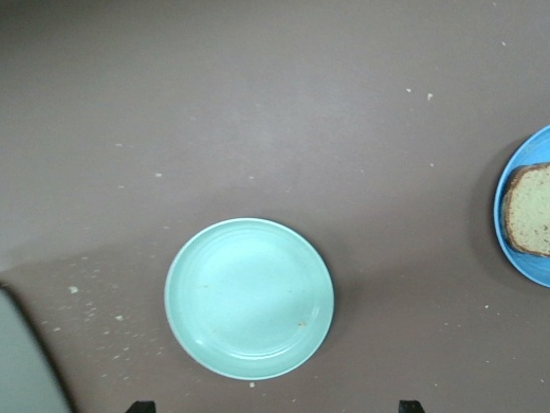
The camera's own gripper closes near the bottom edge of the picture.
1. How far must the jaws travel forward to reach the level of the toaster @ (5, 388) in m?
0.265
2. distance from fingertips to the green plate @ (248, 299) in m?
0.341
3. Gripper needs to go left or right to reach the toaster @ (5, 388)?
left
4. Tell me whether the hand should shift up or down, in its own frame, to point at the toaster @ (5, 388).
down
